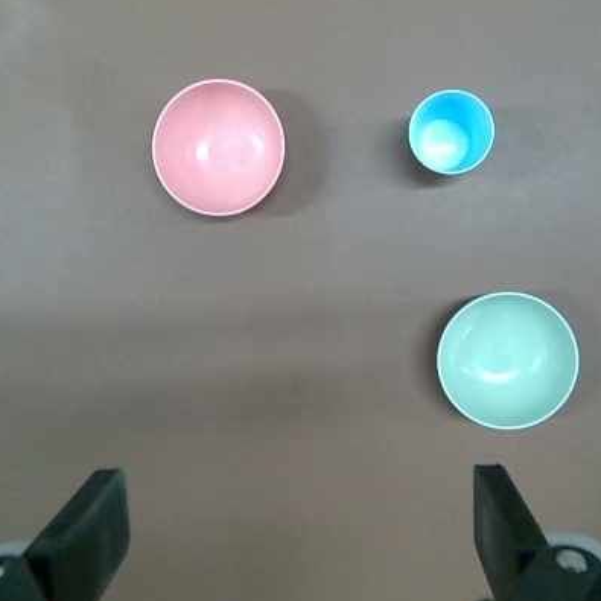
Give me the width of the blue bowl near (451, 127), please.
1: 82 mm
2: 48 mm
1
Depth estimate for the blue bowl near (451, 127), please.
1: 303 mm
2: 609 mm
2
